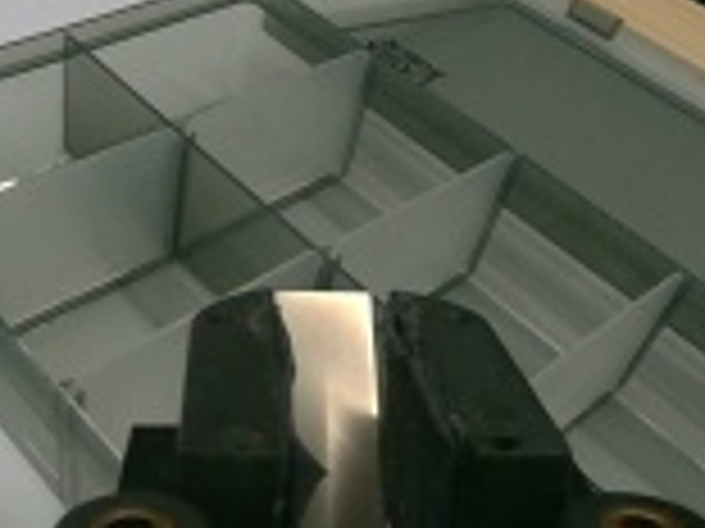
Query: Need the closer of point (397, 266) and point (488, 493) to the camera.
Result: point (488, 493)
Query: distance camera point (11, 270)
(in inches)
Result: about 8.3 in
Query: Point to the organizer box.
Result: (38, 184)
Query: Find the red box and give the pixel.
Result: no red box visible
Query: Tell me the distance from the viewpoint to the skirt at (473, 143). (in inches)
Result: not in the image
